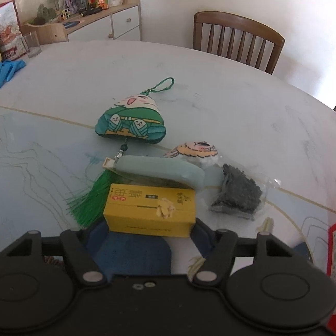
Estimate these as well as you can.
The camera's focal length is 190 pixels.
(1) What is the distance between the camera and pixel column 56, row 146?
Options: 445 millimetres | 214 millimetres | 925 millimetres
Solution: 214 millimetres
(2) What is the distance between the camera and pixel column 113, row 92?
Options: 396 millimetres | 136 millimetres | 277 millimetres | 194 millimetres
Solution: 277 millimetres
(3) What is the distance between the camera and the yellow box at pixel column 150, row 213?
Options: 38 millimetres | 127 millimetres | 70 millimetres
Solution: 127 millimetres
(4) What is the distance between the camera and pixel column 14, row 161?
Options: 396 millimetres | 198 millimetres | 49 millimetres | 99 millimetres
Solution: 198 millimetres
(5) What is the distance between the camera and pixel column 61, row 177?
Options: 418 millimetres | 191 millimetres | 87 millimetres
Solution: 191 millimetres
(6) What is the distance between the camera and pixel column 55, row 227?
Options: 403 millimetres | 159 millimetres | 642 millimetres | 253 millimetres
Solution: 159 millimetres
